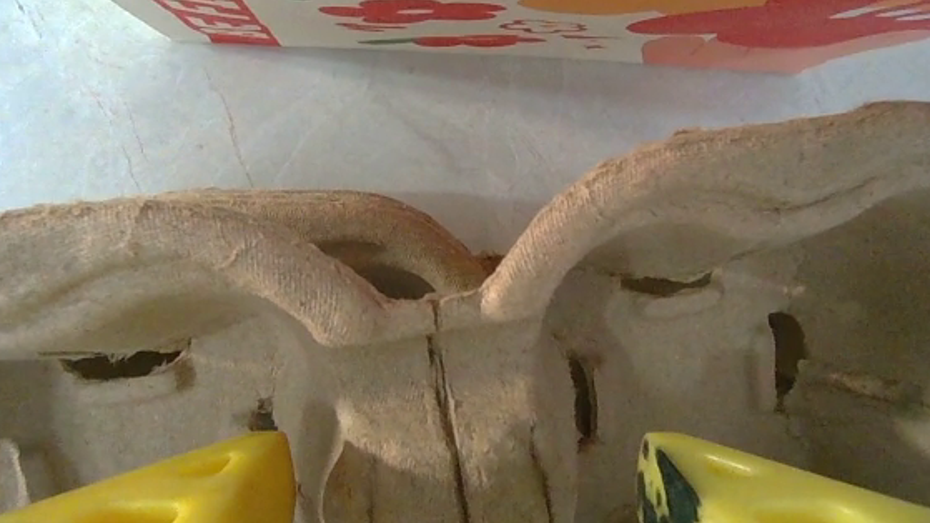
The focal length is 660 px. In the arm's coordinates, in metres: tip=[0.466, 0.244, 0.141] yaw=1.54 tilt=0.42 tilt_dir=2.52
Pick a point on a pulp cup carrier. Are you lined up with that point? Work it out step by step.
Pulp cup carrier: pixel (433, 322)
Going straight down, the gripper lands at: (467, 469)
Gap right in the image ≈ -0.005 m
Gap up in the image ≈ 0.022 m
Image right, in the arm's axes = (cos(yaw), sin(yaw)) = (cos(1.54), sin(1.54)) = (0.031, 1.000)
Image up, in the arm's axes = (-sin(yaw), cos(yaw)) = (-1.000, 0.031)
Move = gap right · image right + gap up · image up = -0.005 · (0.031, 1.000) + 0.022 · (-1.000, 0.031) = (-0.022, -0.004) m
Target = tip + move = (0.466, 0.244) + (-0.022, -0.004) = (0.444, 0.240) m
Length of the move = √((-0.022)² + (-0.004)²) = 0.022 m
Lined up (within 0.02 m)? 0.022 ≥ 0.02, so no
